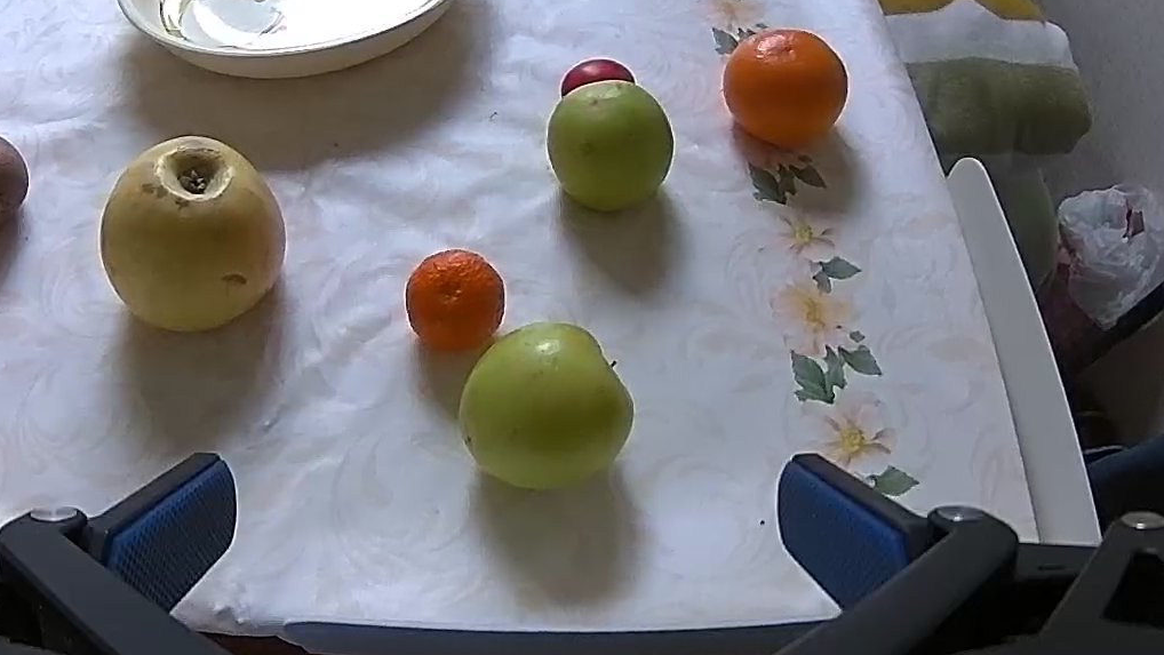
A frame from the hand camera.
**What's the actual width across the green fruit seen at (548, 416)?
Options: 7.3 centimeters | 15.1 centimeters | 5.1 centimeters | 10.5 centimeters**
5.1 centimeters

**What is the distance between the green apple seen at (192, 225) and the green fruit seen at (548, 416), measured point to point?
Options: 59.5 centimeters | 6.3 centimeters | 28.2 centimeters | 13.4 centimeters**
13.4 centimeters

